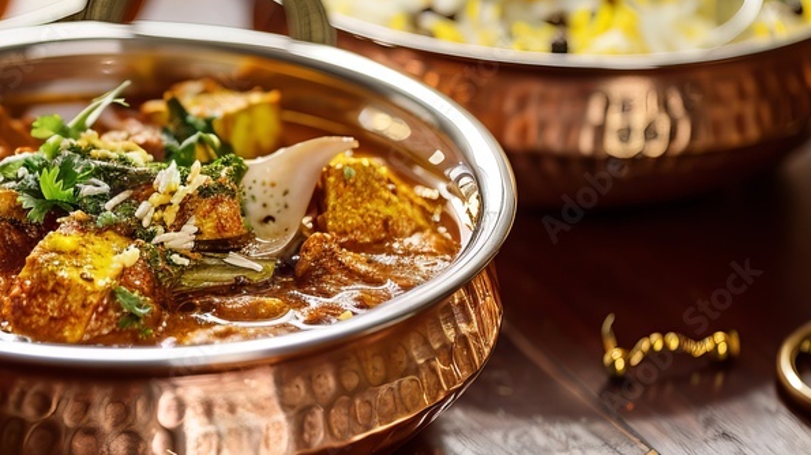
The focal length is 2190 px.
1. please estimate depth for the curry dish @ (121, 222)
Give it in cm.
45.6
2. please estimate depth for the paneer cube @ (82, 286)
Give it in cm.
43.1
3. please estimate depth for the gold jewelry @ (664, 343)
Give it in cm.
51.7
4. please estimate depth for the copper serving bowl @ (639, 91)
Give it in cm.
54.0
5. how far is it the copper serving bowl @ (639, 91) to the paneer cube @ (82, 286)
Give it in cm.
17.1
6. What width must the gripper clear to close on the paneer cube @ (82, 286) (cm)?
3.0
7. How much length does the gold jewelry @ (664, 343) have (cm)?
3.2
